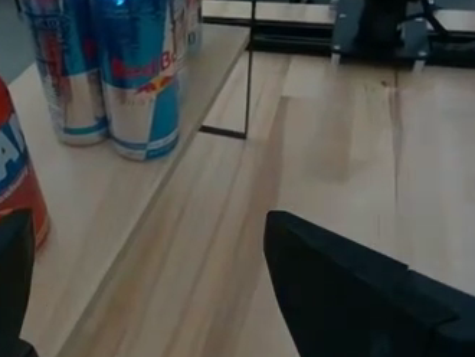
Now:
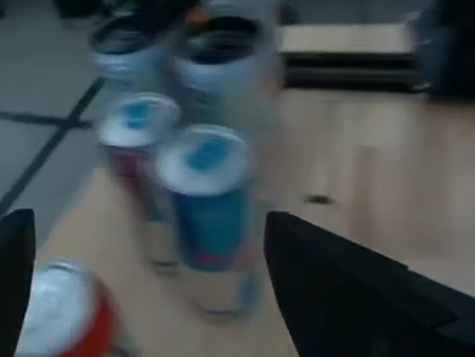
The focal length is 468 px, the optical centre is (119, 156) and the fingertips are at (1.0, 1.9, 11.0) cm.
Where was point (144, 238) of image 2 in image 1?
[63, 96]
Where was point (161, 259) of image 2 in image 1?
[80, 122]
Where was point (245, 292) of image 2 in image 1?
[164, 125]
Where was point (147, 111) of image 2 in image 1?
out of view
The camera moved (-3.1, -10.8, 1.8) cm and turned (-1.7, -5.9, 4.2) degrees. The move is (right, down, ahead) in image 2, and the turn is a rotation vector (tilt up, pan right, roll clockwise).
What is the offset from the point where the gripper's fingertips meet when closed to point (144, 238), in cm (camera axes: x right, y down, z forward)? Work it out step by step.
Match in image 1: (63, 96)
Lens distortion: small
Corrected for the turn = (63, 96) rotated by (1.7, 5.9, -4.2) degrees = (107, 85)
Parallax in y = 85 - 238 = -153 px
Pixels from centre = 85 - 156 = -71 px
Depth = (focal length * move down - pixels from centre * move ahead) / parallax = (468 * (-10.8) - (-71) * 1.8) / (-153) = (-5054.4 - (-127.8)) / (-153) = -4926.6 / (-153) = 32.2 cm
Right of the camera = (x - centre x) * depth / focal length = (144 - 119) * 32.2 / 468 = 1.7 cm
Down from the camera = (y - centre y) * depth / focal length = (238 - 156) * 32.2 / 468 = 5.6 cm
From the fingertips = (right, down, depth) - fingertips = (1.7, 5.6, 32.2) - (1.0, 1.9, 11.0) = (0.7, 3.7, 21.2) cm
Between the fingers? no
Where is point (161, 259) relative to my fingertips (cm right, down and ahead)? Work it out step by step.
Match in image 1: (80, 122)
Lens distortion: small
Corrected for the turn = (80, 122) rotated by (1.7, 5.9, -4.2) degrees = (125, 109)
Parallax in y = 109 - 259 = -150 px
Pixels from centre = 109 - 156 = -47 px
Depth = (focal length * move down - pixels from centre * move ahead) / parallax = (468 * (-10.8) - (-47) * 1.8) / (-150) = (-5054.4 - (-84.6)) / (-150) = -4969.8 / (-150) = 33.1 cm
Right of the camera = (x - centre x) * depth / focal length = (161 - 119) * 33.1 / 468 = 3.0 cm
Down from the camera = (y - centre y) * depth / focal length = (259 - 156) * 33.1 / 468 = 7.3 cm
From the fingertips = (right, down, depth) - fingertips = (3.0, 7.3, 33.1) - (1.0, 1.9, 11.0) = (2.0, 5.4, 22.1) cm
Between the fingers? no
